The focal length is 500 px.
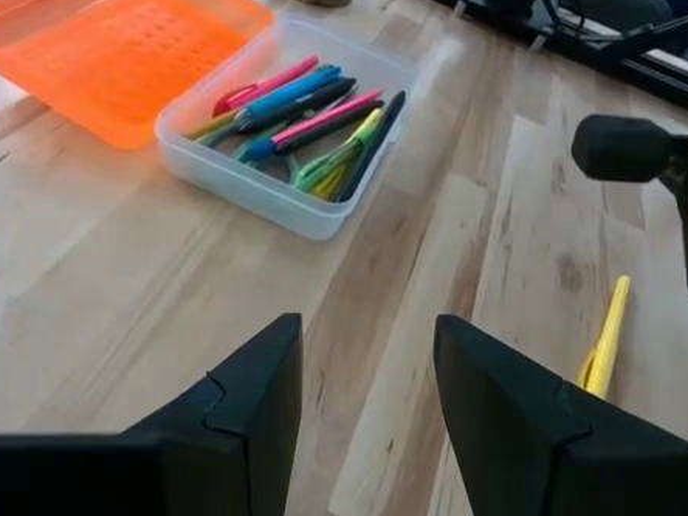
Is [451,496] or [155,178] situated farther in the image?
[155,178]

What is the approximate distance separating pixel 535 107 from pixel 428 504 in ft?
1.43

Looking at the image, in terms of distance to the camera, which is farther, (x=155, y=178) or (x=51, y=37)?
(x=51, y=37)

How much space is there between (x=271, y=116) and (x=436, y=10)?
0.39 m

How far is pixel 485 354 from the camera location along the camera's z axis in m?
0.09

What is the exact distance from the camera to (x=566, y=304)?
34.7 centimetres

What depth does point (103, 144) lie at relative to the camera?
12.76 inches

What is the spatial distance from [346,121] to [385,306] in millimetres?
167

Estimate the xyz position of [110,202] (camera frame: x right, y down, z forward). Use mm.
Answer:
(-140, -33, 296)

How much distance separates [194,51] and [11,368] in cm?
29.0

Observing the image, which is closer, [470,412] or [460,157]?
[470,412]

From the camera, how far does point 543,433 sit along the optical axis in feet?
0.21

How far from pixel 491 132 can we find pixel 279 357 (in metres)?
0.44

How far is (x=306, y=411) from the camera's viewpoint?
0.809 ft

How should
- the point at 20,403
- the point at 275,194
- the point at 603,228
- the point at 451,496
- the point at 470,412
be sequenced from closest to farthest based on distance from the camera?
the point at 470,412 → the point at 20,403 → the point at 451,496 → the point at 275,194 → the point at 603,228

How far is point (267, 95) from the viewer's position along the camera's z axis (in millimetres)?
378

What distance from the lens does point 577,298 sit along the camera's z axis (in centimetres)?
35.5

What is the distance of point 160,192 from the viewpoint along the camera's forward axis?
0.31 metres

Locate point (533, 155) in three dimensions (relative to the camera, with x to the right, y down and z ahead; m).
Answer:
(0.175, -0.094, 0.466)

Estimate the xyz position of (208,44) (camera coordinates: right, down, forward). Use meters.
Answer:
(-0.115, -0.182, 0.421)

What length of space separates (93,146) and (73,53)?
0.282 feet

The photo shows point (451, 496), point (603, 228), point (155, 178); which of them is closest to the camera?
point (451, 496)

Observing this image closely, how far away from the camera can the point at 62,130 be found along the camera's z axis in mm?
322
